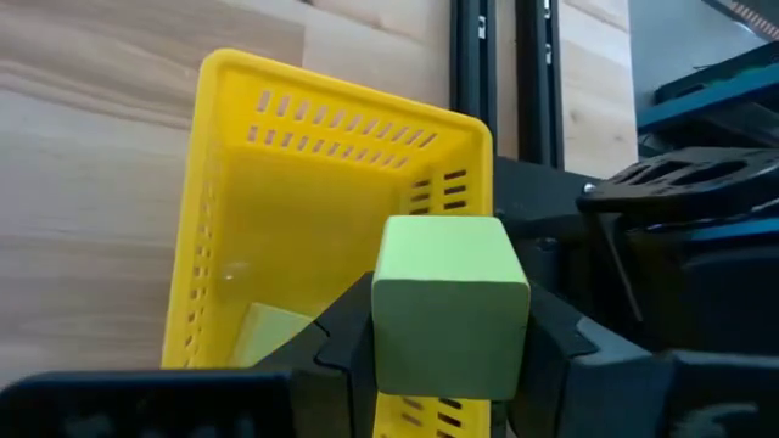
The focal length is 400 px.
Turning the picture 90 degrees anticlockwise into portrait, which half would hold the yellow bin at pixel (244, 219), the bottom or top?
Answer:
bottom
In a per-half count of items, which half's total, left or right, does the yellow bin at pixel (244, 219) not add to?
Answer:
right
